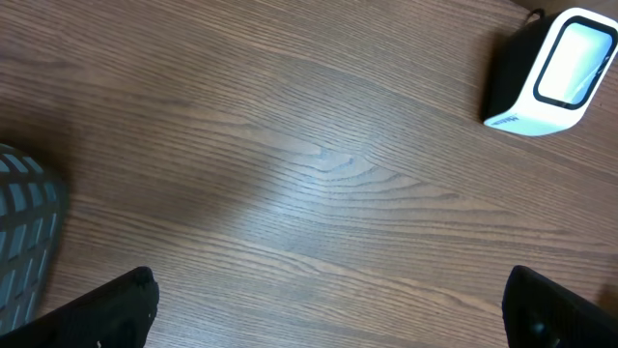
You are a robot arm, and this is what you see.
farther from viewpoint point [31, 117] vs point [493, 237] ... Point [493, 237]
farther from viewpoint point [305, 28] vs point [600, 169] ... Point [600, 169]
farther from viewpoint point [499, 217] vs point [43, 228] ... Point [499, 217]
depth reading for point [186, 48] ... 31.9 cm
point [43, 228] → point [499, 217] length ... 49.1 cm
